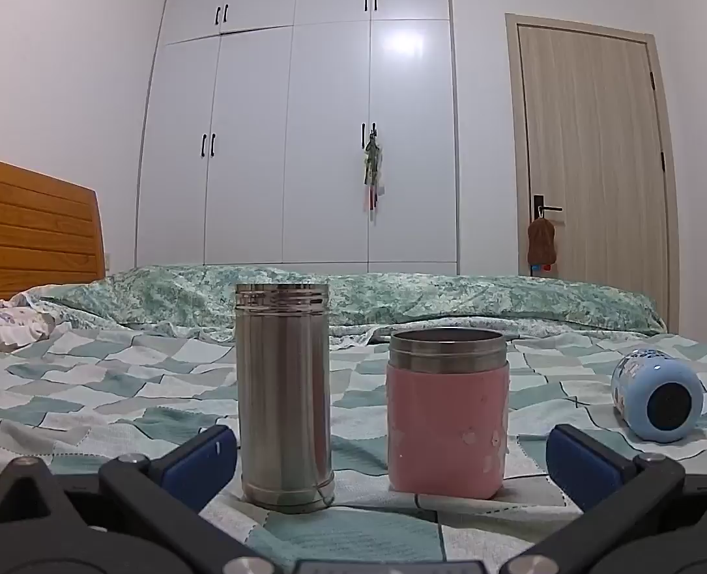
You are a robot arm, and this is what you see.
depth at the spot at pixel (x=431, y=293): 1197 millimetres
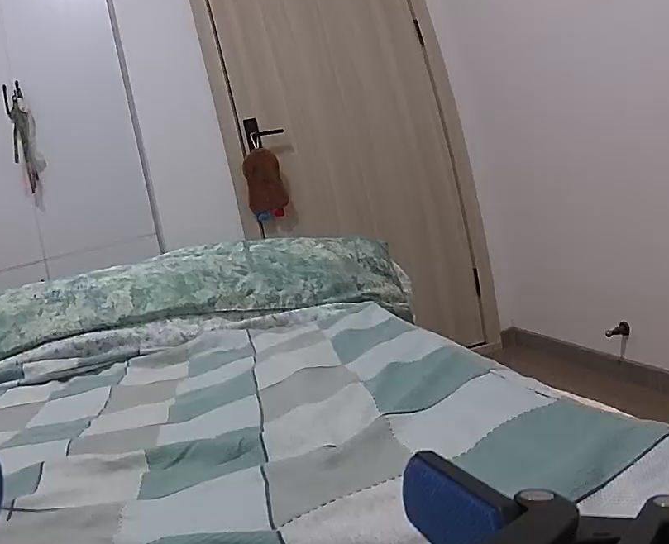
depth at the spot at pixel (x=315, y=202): 2288 millimetres
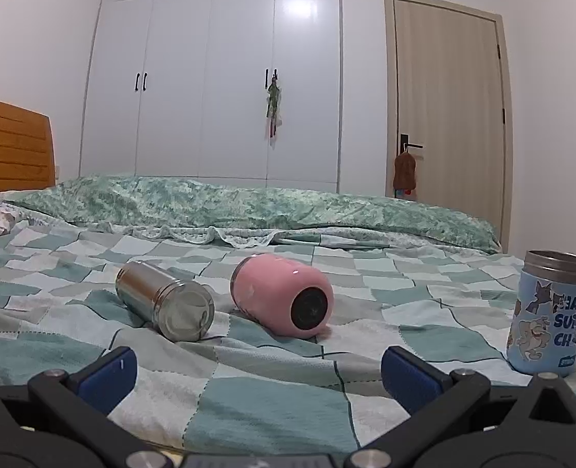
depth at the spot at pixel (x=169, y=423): 205 millimetres
